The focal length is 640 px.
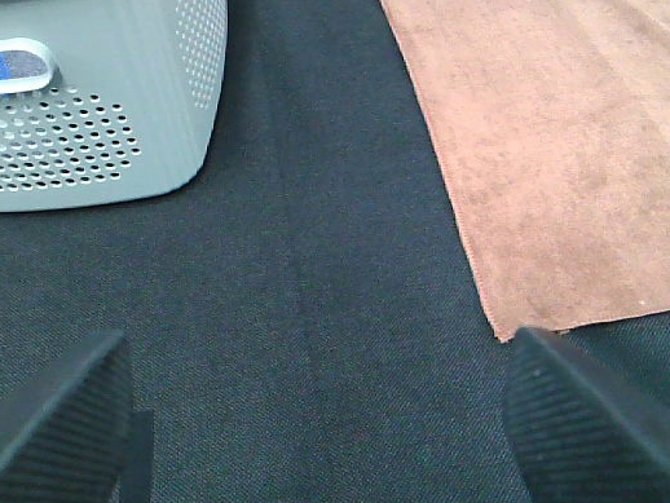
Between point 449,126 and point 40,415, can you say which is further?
point 449,126

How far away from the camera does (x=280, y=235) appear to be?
1.439ft

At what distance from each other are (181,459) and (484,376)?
174mm

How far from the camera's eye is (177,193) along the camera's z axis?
1.524 feet

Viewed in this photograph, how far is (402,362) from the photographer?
0.381m

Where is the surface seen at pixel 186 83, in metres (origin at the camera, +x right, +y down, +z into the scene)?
(-0.097, -0.110, 0.411)

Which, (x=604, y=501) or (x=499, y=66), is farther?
(x=499, y=66)

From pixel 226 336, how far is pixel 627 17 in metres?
0.448

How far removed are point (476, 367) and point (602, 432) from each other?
29.6cm

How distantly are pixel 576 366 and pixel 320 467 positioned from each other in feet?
0.873

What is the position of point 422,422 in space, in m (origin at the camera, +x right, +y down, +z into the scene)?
(0.048, 0.093, 0.360)

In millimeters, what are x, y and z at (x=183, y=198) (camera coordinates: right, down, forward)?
(-111, -39, 461)

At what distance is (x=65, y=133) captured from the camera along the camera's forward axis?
1.276ft

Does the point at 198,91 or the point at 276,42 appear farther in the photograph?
the point at 276,42

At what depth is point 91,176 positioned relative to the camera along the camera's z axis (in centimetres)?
42.4

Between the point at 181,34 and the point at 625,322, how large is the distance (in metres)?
0.326

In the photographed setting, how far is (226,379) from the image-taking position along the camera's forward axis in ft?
1.239

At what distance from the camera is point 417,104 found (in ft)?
1.679

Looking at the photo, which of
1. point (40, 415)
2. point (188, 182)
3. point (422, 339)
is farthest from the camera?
point (188, 182)

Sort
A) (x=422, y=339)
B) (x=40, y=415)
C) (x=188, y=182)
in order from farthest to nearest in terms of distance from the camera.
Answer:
(x=188, y=182) → (x=422, y=339) → (x=40, y=415)

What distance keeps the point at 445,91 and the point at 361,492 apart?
0.322 m

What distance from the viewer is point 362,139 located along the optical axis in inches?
19.33

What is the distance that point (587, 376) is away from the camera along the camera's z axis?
0.327ft
